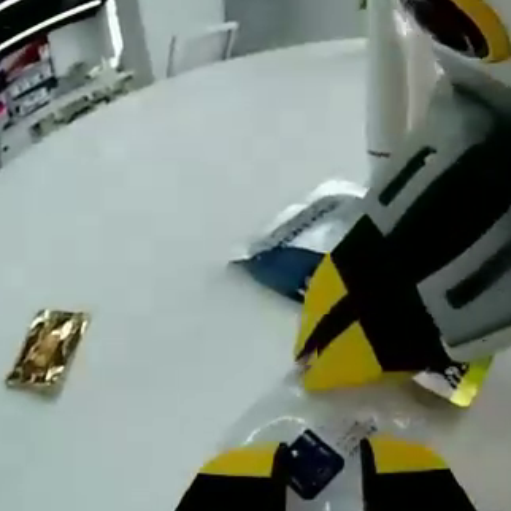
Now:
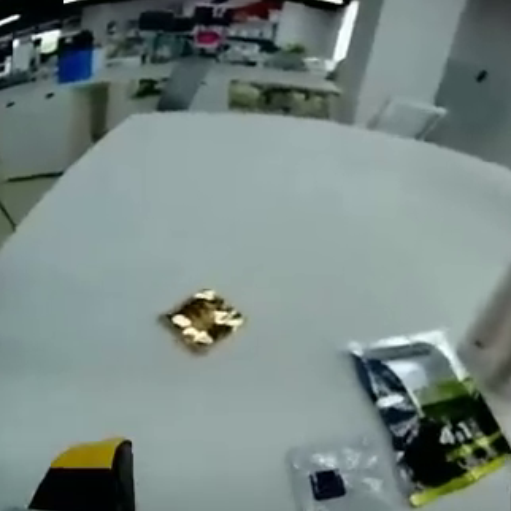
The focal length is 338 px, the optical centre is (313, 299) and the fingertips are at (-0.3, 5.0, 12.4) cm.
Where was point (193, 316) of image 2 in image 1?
[35, 353]
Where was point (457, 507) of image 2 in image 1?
out of view
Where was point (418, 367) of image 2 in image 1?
[333, 224]
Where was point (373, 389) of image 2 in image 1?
[288, 281]
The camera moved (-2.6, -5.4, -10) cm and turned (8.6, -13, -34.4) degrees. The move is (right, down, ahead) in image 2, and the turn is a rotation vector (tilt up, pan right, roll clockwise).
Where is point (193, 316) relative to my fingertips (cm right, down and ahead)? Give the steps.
Match in image 1: (35, 353)
Lens distortion: too large to triangulate
Estimated depth ~ 30.4 cm
Right of the camera ~ -11.3 cm
Down from the camera ~ 1.7 cm
From the fingertips = (right, down, depth) - fingertips = (-11.3, 1.7, 30.4) - (-0.3, 5.0, 12.4) = (-11.0, -3.3, 18.0) cm
Between the fingers? no
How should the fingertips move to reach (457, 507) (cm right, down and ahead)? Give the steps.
Match in image 1: out of view, so can't triangulate
Estimated depth ~ 20.8 cm
Right of the camera ~ 11.3 cm
Down from the camera ~ 16.2 cm
From the fingertips = (right, down, depth) - fingertips = (11.3, 16.2, 20.8) - (-0.3, 5.0, 12.4) = (11.6, 11.2, 8.4) cm
Between the fingers? no
